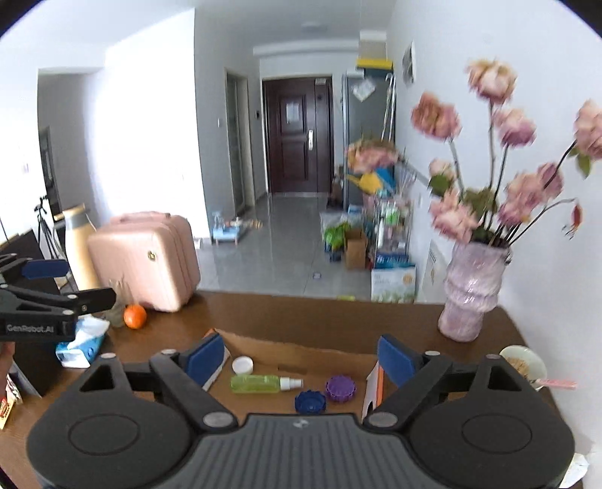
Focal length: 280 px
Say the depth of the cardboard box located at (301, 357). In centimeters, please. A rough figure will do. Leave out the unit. 49
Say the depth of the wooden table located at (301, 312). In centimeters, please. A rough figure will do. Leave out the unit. 68
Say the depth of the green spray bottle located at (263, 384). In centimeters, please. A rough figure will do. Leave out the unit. 45
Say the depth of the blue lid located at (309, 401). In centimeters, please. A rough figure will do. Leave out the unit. 43
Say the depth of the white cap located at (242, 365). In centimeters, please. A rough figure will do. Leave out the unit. 51
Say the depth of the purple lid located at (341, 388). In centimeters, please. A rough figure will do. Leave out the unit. 45
